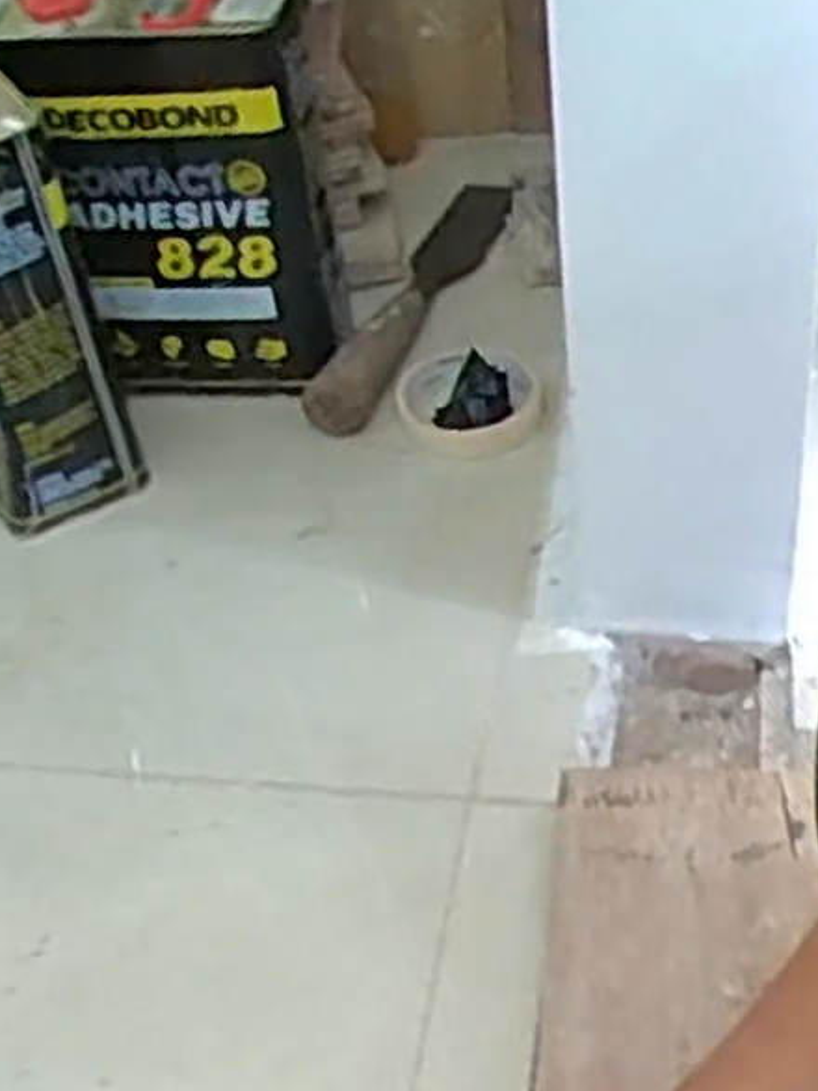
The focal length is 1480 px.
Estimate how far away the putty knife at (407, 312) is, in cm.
102.9
